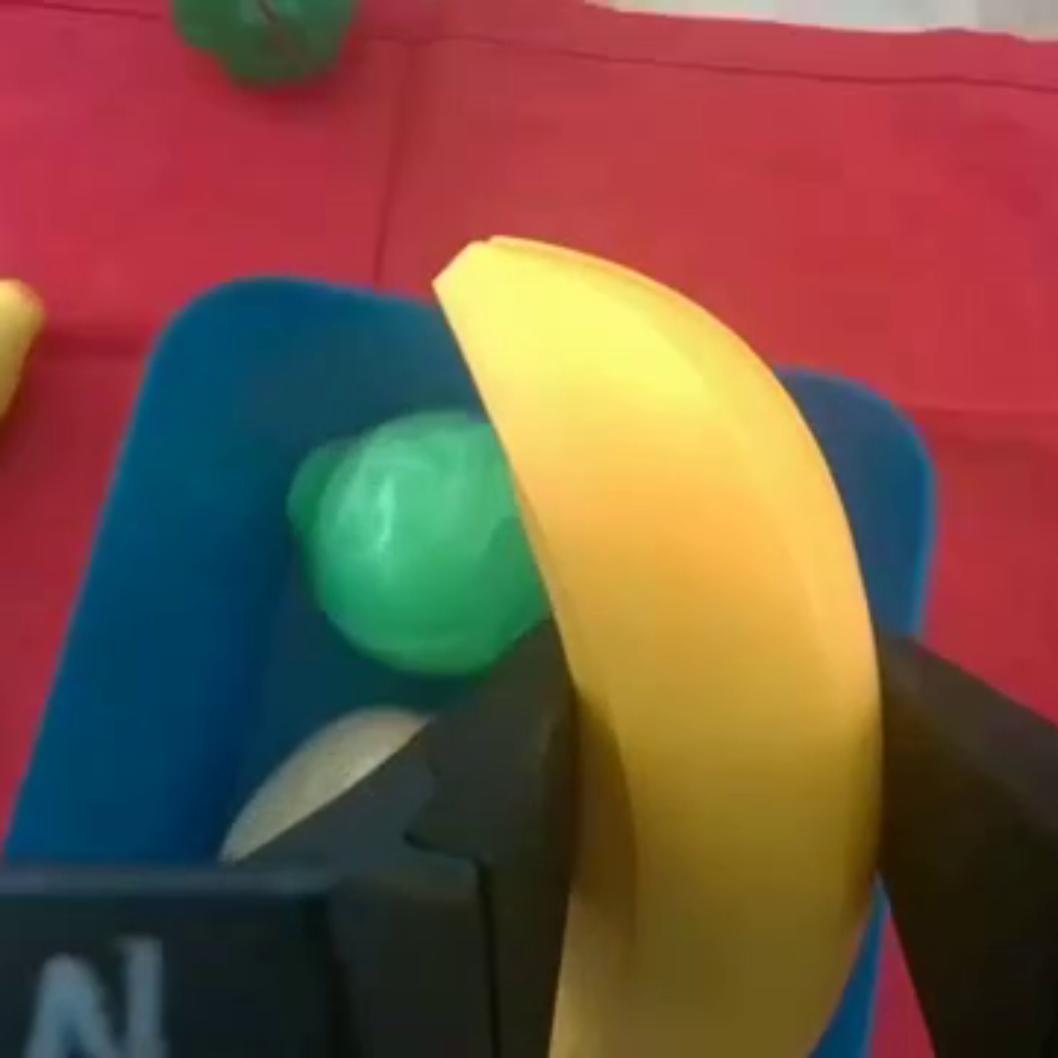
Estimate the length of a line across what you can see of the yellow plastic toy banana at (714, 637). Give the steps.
Physical size ≈ 2.8 cm
Edges: (568, 660), (864, 614)
Size in the image = √((864 - 568)² + (660 - 614)²) = 300 px
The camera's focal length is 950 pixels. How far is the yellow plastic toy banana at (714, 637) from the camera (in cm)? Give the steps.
Depth = focal length · physical size / size in the image = 950 · 2.8 / 300 = 8.9 cm
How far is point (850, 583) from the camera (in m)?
0.09
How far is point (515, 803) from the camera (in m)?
0.07
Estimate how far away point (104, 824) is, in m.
0.15
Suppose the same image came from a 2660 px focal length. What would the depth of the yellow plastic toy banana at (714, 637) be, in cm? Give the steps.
Depth = focal length · physical size / size in the image = 2660 · 2.8 / 300 = 24.8 cm
